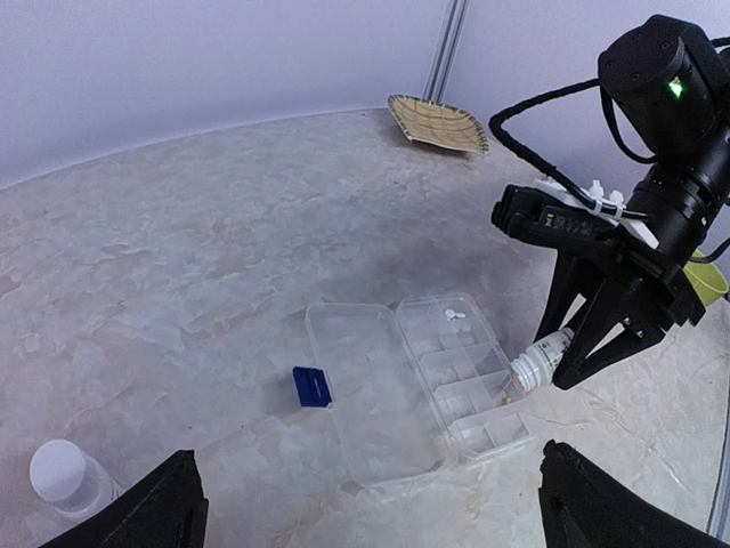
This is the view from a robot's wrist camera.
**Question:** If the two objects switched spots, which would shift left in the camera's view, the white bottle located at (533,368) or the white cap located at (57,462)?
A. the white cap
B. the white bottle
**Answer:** B

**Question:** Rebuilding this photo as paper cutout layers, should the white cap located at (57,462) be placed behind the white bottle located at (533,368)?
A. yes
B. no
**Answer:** B

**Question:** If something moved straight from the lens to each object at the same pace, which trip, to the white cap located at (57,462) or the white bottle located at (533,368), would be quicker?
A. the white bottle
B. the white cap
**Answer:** B

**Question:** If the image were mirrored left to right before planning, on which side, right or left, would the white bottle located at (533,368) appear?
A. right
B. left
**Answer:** B

